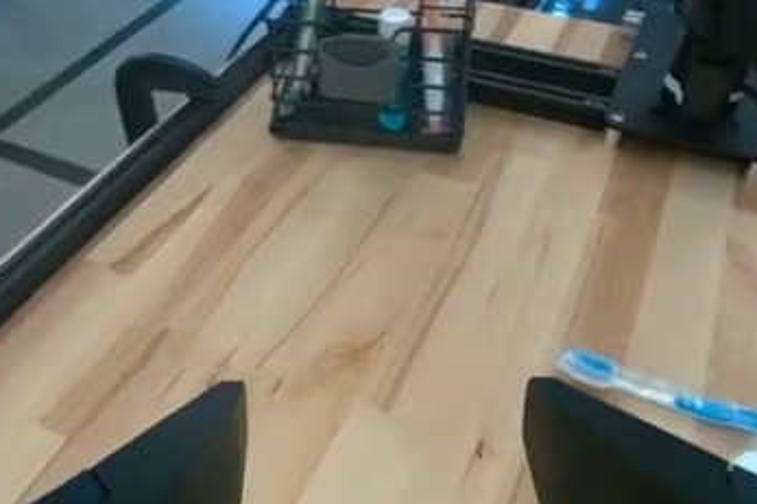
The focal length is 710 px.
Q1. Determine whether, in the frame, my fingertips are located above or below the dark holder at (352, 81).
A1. below

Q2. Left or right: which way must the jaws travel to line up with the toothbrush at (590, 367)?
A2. right

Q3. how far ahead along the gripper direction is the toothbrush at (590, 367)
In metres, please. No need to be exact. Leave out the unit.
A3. 0.26

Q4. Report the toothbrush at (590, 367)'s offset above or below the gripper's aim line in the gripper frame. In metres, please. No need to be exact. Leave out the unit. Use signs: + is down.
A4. 0.13

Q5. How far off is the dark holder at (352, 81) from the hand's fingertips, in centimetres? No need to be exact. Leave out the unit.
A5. 42

